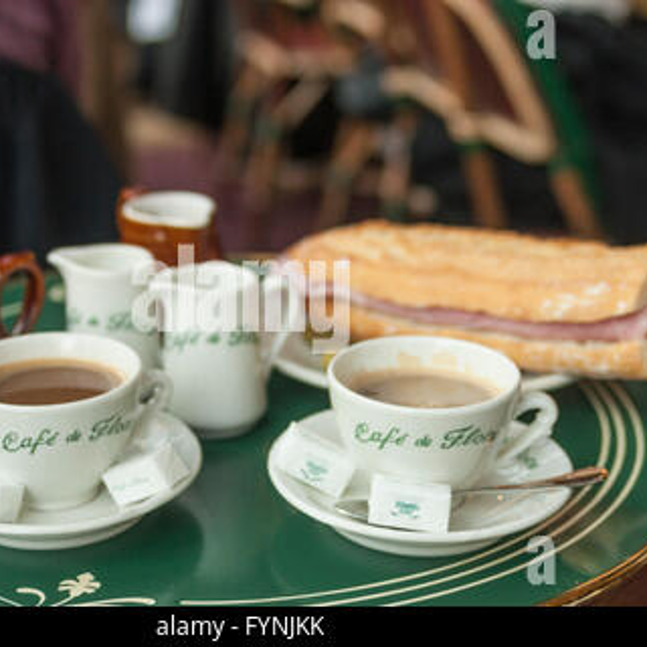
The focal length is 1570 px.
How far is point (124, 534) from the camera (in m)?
0.768
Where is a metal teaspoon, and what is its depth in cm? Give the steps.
Location: (542, 484)
Opposite edges: (336, 510), (605, 474)
Size in pixels = √((605 - 336)² + (510 - 474)²) = 271 px
Actual size ≈ 13.1 cm
Distance from the camera = focal length · actual size / size in pixels = 1570 · 13.1 / 271 = 75.9 cm
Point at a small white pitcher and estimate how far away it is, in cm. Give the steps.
Location: (221, 342)
Opposite edges: (221, 261), (221, 437)
Size in pixels = 437 - 261 = 176 px
Actual size ≈ 9.5 cm
Distance from the camera = focal length · actual size / size in pixels = 1570 · 9.5 / 176 = 84.7 cm
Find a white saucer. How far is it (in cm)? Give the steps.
Location: (464, 520)
Opposite edges: (273, 484), (561, 504)
Size in pixels = √((561 - 273)² + (504 - 484)²) = 289 px
Actual size ≈ 13.8 cm
Distance from the camera = focal length · actual size / size in pixels = 1570 · 13.8 / 289 = 75.0 cm
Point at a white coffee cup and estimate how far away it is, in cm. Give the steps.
Location: (435, 427)
Opposite edges: (330, 399), (552, 425)
Size in pixels = √((552 - 330)² + (425 - 399)²) = 224 px
Actual size ≈ 10.7 cm
Distance from the camera = focal length · actual size / size in pixels = 1570 · 10.7 / 224 = 75.0 cm
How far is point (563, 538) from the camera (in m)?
0.764
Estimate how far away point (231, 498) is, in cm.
80.3
